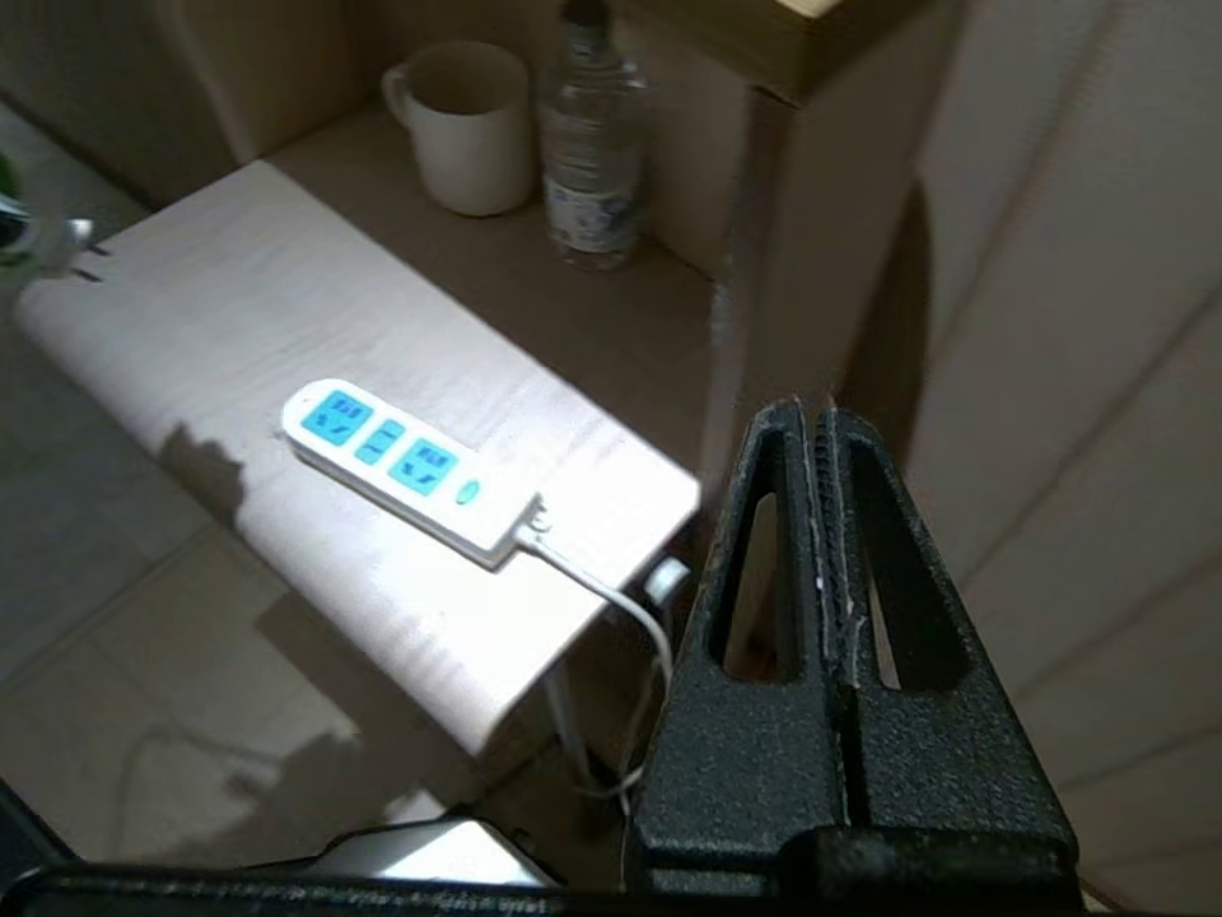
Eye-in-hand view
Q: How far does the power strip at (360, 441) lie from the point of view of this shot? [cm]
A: The z-distance from the camera to the power strip at (360, 441) is 51.8 cm.
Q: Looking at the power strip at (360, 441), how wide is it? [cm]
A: The estimated width of the power strip at (360, 441) is 6.0 cm.
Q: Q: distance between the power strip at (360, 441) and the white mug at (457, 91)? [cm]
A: In the real scene, the power strip at (360, 441) and the white mug at (457, 91) are separated by 29.7 cm, point to point.
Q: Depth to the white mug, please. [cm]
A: Along the camera's viewing axis, the white mug is 63.3 cm out.
